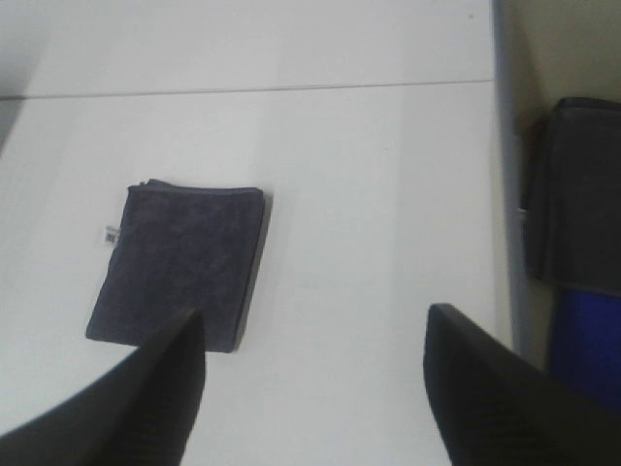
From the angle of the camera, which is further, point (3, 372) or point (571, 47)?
point (3, 372)

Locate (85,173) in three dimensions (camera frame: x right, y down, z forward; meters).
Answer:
(-0.266, -0.051, 0.579)

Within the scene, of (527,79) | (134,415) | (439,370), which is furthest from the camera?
(527,79)

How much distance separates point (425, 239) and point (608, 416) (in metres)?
0.395

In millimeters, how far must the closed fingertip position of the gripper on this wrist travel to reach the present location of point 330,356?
326

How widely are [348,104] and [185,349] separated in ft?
1.568

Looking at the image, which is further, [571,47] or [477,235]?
[477,235]

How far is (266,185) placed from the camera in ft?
1.714

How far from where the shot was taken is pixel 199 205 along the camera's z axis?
50.8 centimetres

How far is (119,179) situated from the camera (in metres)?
0.566

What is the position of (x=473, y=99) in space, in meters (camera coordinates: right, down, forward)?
(0.172, -0.124, 0.519)

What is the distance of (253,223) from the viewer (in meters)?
0.486

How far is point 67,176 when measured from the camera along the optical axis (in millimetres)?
583

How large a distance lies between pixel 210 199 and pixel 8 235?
0.250 meters

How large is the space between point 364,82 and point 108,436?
1.746ft

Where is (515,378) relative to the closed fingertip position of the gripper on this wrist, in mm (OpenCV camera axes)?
(35, -4, -36)

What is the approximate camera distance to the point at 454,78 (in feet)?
1.758

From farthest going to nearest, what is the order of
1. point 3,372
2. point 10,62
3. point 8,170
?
point 10,62, point 8,170, point 3,372

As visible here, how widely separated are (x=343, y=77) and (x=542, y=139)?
229mm

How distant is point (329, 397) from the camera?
1.371ft

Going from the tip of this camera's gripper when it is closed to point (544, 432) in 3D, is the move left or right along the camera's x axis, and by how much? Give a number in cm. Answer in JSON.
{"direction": "right", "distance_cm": 3.2}

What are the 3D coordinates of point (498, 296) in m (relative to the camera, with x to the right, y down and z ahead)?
(0.163, 0.070, 0.426)

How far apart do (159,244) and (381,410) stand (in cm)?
26.8

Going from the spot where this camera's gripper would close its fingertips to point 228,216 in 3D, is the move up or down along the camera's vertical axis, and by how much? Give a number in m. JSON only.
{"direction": "up", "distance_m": 0.032}

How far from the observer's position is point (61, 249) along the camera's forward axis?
0.539 metres

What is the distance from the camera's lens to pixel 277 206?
509mm
